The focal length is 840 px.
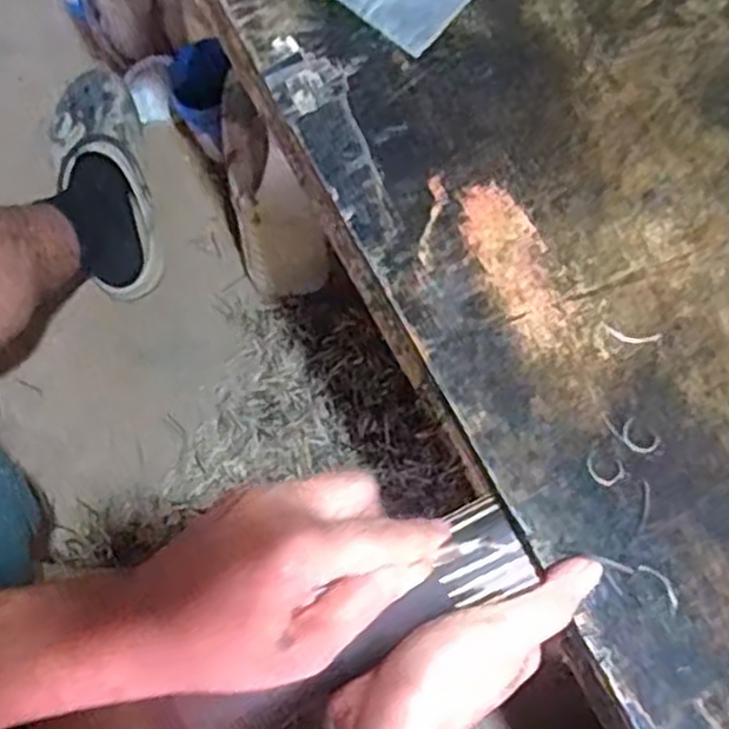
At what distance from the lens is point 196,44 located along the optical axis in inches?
37.00

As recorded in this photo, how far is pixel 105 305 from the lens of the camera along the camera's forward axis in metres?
0.973

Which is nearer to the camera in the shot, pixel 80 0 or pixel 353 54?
pixel 353 54

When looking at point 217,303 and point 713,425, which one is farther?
point 217,303

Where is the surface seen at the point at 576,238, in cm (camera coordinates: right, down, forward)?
(10.7, -6.2, 45.5)

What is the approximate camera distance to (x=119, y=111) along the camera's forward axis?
1.004 meters

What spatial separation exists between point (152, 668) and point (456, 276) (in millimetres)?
244

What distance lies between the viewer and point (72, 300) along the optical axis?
3.200ft

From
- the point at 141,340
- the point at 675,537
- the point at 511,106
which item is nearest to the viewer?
the point at 675,537

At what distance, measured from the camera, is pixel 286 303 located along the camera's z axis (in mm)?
989

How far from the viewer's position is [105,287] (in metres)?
0.972

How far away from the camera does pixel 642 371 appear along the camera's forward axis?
1.420 feet

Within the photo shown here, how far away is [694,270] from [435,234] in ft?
0.436

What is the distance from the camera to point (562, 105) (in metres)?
0.479

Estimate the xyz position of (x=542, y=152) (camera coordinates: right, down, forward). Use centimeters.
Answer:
(9.2, -10.8, 47.0)

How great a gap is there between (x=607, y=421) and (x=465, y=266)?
10.5cm

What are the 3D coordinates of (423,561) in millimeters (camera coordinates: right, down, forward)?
(25, 85, 354)

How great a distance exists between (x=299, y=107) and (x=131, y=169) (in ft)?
1.838

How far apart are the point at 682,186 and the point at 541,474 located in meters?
0.175

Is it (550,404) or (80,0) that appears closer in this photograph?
(550,404)

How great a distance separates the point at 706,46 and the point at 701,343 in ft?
0.566

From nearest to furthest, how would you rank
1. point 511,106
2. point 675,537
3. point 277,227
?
1. point 675,537
2. point 511,106
3. point 277,227

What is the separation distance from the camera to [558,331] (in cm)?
43.7
